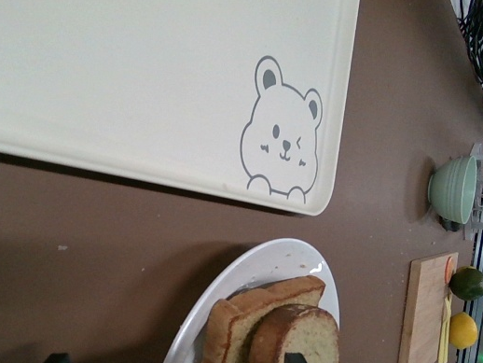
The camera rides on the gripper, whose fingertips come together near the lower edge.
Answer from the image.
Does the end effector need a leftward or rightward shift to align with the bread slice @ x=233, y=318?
right
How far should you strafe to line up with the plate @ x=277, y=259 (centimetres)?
right 6.4 centimetres
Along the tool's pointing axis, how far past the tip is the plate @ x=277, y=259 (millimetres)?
about 95 millimetres
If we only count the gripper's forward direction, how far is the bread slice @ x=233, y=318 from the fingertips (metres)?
about 0.046 metres
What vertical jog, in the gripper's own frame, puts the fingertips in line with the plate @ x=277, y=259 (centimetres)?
up 2.9 centimetres
